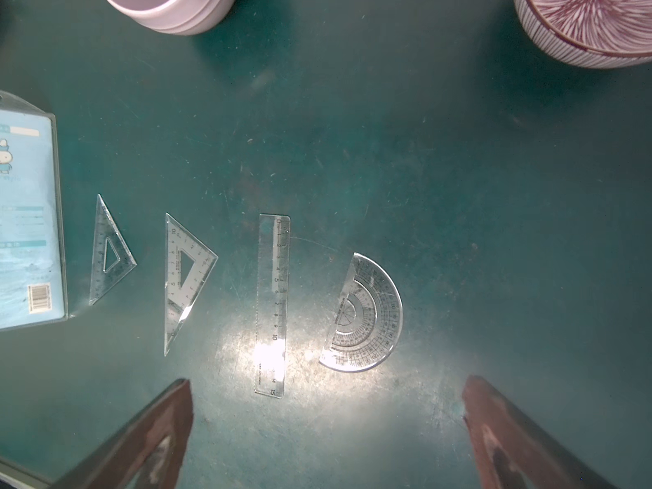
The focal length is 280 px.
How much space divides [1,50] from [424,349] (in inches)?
22.88

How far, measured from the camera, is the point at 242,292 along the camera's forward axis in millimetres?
268

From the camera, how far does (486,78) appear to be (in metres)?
0.20

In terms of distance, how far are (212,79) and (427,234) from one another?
0.782ft

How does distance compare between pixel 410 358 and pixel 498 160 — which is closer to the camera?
pixel 498 160

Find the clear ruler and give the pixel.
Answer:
[272,304]

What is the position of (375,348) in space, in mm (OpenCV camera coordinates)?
(42, 82, 238)

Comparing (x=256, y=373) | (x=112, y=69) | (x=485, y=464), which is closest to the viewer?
(x=485, y=464)

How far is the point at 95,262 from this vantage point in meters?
0.32

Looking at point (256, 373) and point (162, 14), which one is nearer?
point (162, 14)

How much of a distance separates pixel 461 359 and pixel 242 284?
19.8cm

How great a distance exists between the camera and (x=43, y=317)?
1.057ft

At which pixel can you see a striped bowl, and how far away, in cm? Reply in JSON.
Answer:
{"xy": [613, 27], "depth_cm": 14.3}

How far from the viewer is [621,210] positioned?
0.19 meters

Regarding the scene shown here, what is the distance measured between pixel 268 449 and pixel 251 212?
0.21 m

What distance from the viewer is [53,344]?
34.6cm

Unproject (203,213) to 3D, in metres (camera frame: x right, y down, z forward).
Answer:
(-0.121, -0.029, 0.273)

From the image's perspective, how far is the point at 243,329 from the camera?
0.27m

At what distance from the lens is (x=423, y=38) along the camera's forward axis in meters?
0.21
